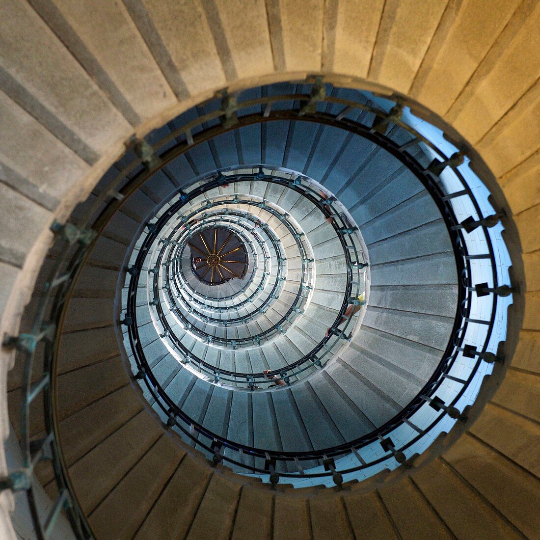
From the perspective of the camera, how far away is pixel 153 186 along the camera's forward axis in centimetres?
618

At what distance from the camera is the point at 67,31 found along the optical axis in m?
2.60

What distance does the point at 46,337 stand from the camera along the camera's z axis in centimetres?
332

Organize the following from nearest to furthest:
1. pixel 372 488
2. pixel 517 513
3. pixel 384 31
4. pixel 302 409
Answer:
1. pixel 384 31
2. pixel 517 513
3. pixel 372 488
4. pixel 302 409

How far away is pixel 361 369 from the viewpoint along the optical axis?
856 cm

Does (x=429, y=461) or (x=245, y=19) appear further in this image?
(x=429, y=461)

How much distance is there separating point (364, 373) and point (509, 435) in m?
4.08

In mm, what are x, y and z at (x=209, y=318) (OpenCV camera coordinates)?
(-2793, 2250, 15766)

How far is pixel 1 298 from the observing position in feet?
8.66

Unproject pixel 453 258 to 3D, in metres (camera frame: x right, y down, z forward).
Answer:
(3.60, -0.23, 6.70)

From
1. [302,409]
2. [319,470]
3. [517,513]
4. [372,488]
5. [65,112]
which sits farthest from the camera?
[302,409]

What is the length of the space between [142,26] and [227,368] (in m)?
11.4

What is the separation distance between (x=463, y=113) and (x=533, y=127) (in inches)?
29.1

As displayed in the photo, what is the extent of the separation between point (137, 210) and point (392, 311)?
5.82 metres

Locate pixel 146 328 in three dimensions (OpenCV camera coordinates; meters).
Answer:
(-3.12, 1.47, 8.64)

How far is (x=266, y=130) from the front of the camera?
674cm

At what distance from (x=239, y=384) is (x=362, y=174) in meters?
7.65

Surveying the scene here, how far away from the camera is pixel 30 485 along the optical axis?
9.48 ft

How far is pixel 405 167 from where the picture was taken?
6730 mm

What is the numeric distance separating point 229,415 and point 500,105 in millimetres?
9398

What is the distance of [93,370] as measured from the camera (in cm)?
561

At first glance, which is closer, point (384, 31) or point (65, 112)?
point (65, 112)

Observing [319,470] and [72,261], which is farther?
[319,470]
